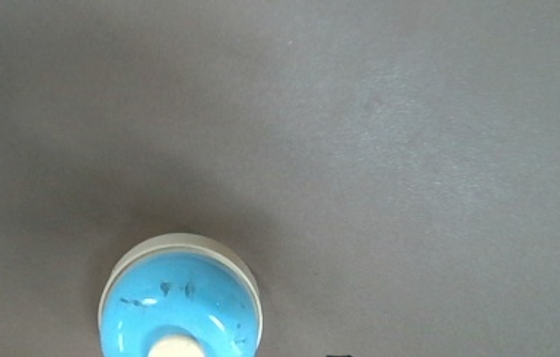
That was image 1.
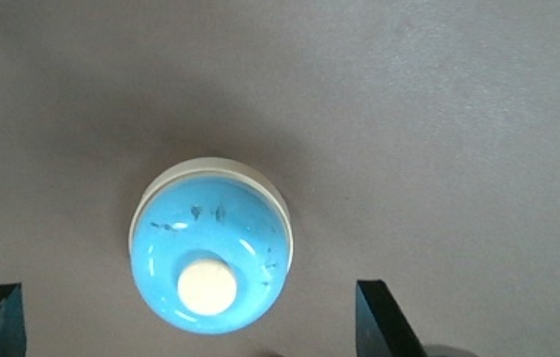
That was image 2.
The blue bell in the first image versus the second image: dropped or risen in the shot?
dropped
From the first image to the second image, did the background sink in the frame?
no
